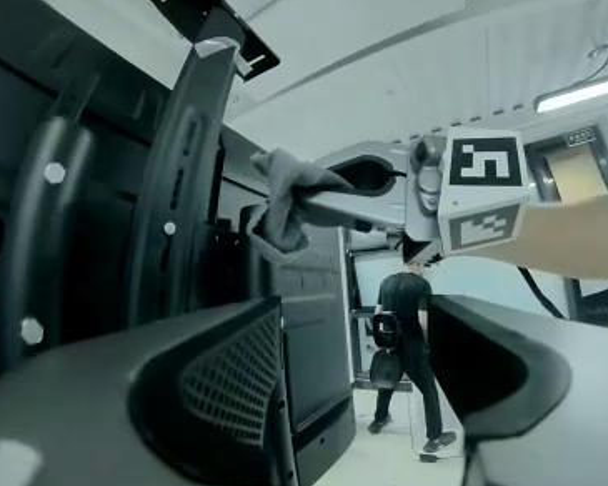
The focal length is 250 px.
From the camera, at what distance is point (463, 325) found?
6.8 centimetres

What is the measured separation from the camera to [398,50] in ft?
3.929

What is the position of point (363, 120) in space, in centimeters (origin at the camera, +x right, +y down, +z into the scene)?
(59.8, -126.0, 233.1)

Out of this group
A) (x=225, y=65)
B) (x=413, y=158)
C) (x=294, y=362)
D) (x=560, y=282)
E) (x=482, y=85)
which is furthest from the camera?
(x=560, y=282)

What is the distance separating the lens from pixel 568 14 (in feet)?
2.152

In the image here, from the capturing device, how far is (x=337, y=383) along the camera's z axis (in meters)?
0.626

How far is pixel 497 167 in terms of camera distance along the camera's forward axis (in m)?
0.137

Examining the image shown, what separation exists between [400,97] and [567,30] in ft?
5.175

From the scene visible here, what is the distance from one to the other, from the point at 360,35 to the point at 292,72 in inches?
19.03

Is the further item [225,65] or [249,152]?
[249,152]

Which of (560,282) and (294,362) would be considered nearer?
(294,362)

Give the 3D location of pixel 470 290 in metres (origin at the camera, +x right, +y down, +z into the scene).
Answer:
(1.901, 0.648, 2.600)

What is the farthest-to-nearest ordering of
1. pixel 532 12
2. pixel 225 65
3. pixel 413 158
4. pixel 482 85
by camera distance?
pixel 482 85 > pixel 532 12 > pixel 225 65 > pixel 413 158

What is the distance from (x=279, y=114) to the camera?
2199mm

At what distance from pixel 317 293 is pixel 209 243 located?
22.6 centimetres

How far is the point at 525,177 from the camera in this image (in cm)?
12.3

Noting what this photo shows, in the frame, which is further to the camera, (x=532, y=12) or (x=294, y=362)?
(x=532, y=12)

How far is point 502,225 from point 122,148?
413 mm

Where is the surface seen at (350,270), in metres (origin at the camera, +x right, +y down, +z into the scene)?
(0.637, 0.395, 3.522)

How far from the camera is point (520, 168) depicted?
0.416 feet

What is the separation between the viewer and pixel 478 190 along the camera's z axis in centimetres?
13.9

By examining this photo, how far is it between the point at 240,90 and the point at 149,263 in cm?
171.9

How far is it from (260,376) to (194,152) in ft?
0.851
